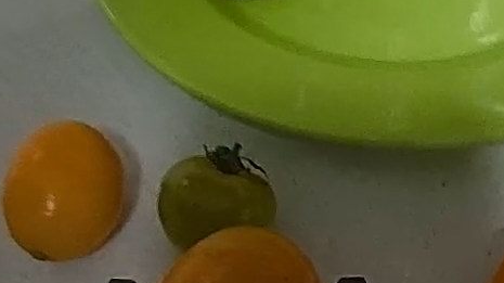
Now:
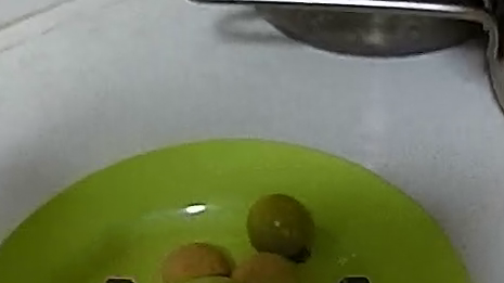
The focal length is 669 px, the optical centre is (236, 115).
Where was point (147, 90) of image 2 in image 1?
out of view
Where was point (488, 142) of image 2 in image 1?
out of view
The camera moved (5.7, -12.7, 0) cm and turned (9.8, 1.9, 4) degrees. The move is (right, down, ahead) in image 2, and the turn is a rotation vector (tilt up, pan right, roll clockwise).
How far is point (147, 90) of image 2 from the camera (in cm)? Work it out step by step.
In image 1: out of view, so can't triangulate
Depth by eye ≈ 39.8 cm
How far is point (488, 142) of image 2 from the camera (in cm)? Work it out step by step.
In image 1: out of view, so can't triangulate
Depth by eye ≈ 33.4 cm
